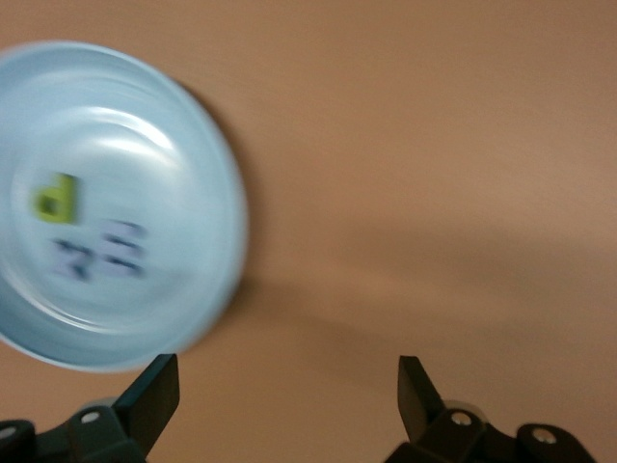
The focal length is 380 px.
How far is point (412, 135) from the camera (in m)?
0.23
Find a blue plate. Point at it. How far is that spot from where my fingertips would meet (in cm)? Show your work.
Where the fingertips would meet: at (288, 376), depth ~ 16.4 cm
Blue plate: at (122, 206), depth ~ 24.5 cm
Forward = object depth - fingertip depth = 24.5 - 16.4 = 8.1 cm
Right of the fingertips ~ -11.4 cm
Down from the fingertips ~ -8.1 cm
Total distance = sqrt(forward**2 + right**2 + down**2) = sqrt(8.1**2 + (-11.4)**2 + (-8.1)**2) = 16.2 cm
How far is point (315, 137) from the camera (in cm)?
23.6
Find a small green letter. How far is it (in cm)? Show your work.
Position in the image: (54, 202)
Edge pixels: (35, 197), (75, 199)
Apparent span = sqrt((75 - 35)**2 + (199 - 197)**2) = 40 px
Real span ~ 2.5 cm
Depth = focal length * real span / apparent span = 380 * 2.5 / 40 = 23.8 cm
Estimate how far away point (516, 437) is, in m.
0.10
